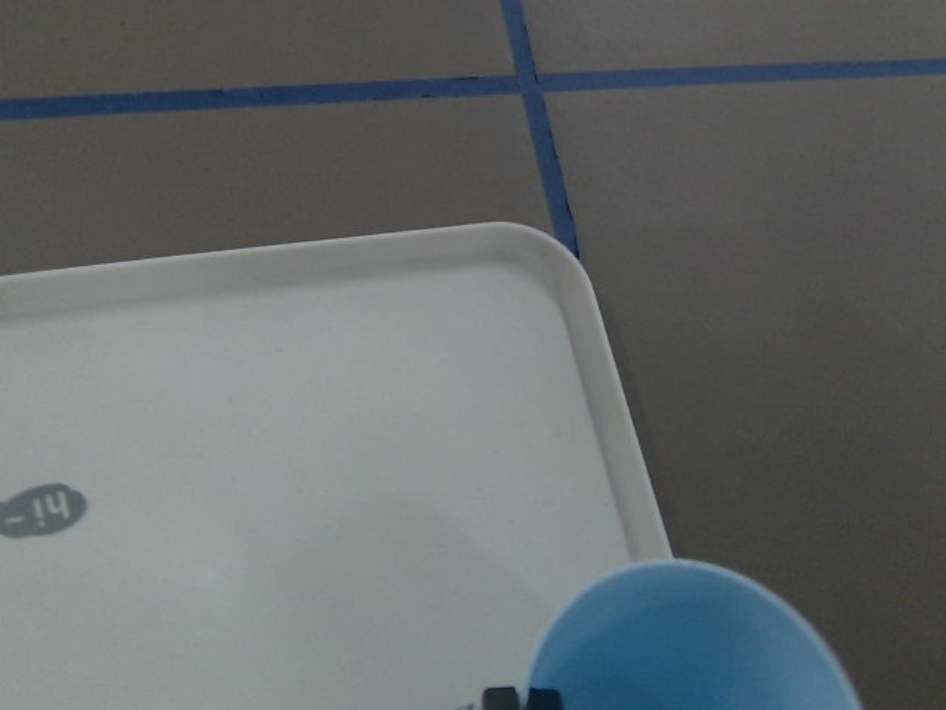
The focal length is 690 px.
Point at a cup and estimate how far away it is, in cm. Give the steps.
Pixel: (760, 654)
Endpoints: (546, 634), (816, 634)
Apparent size = 816 - 546 = 270 px
Real size ≈ 7.3 cm
Depth = focal length * real size / apparent size = 690 * 7.3 / 270 = 18.7 cm
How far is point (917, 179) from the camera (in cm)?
32.6
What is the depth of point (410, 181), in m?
0.29
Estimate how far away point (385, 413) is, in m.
0.25
